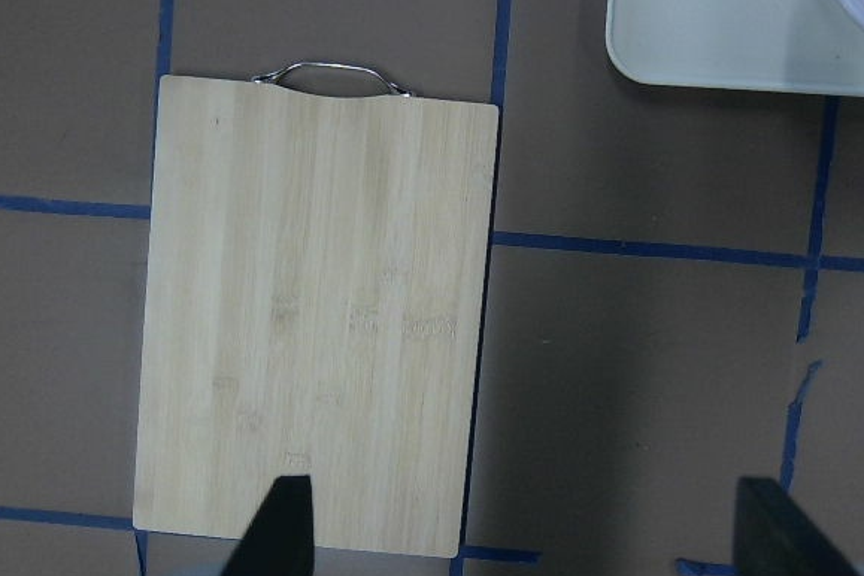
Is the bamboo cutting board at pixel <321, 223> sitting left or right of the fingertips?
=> Left, no doubt.
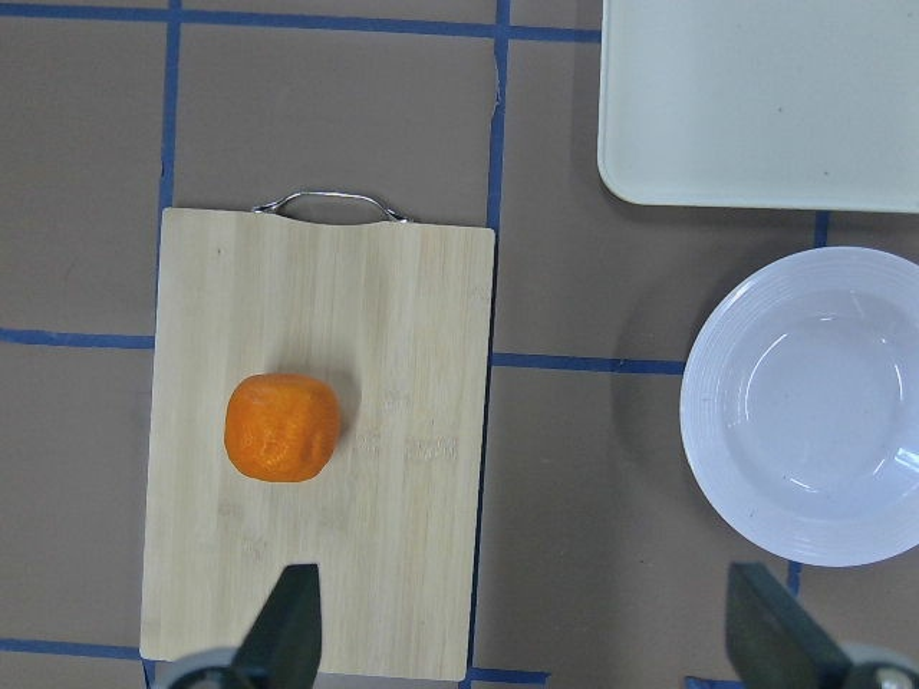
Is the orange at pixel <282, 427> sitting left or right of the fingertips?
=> Left, no doubt.
